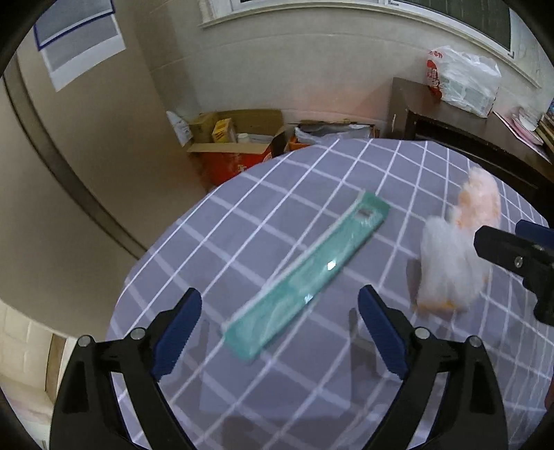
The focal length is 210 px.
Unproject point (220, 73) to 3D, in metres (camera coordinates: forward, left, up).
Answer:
(0.828, 0.296, 0.797)

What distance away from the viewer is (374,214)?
0.528ft

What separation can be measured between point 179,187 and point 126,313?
2.768 ft

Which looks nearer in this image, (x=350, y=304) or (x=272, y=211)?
(x=350, y=304)

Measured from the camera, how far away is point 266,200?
0.606 ft

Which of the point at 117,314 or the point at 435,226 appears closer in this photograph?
the point at 435,226

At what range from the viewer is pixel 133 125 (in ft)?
1.784

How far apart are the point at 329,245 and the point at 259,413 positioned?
0.126 m

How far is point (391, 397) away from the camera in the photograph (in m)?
0.087

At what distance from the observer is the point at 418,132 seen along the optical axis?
417 millimetres

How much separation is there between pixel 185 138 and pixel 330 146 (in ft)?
3.309

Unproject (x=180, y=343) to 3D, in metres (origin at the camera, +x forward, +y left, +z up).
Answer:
(0.082, 0.046, -0.053)

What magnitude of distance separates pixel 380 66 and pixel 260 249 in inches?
35.65

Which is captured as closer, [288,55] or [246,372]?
[246,372]

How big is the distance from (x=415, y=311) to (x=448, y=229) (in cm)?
5.9

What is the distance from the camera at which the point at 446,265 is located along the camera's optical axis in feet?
0.325

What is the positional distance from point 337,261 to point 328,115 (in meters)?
0.953

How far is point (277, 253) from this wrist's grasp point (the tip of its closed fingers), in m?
0.031

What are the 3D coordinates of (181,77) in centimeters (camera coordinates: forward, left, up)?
(86.6, 54.2, 86.7)

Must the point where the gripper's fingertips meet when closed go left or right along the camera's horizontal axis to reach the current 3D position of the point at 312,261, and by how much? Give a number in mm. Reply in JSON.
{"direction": "right", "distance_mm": 24}

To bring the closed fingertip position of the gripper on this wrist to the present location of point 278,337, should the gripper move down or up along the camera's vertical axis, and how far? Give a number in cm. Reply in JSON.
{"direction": "down", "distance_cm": 3.1}

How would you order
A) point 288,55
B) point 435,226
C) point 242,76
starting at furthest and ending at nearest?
1. point 242,76
2. point 288,55
3. point 435,226

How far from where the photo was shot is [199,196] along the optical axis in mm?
1035

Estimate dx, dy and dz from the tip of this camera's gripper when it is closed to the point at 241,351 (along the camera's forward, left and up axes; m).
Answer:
(-0.012, 0.023, -0.041)

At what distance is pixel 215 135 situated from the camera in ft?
3.049

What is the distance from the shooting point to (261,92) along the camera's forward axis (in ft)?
2.888

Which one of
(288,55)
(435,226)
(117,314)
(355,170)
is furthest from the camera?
(288,55)
